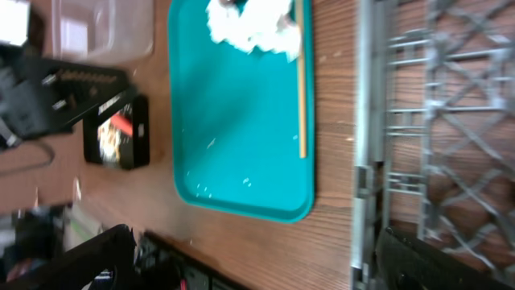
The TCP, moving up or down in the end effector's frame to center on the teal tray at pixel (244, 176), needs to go 6.2 inches down.
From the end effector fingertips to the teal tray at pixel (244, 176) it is 13.5 inches.
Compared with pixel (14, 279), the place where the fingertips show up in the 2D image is higher.
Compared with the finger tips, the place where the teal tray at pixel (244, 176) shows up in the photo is higher.
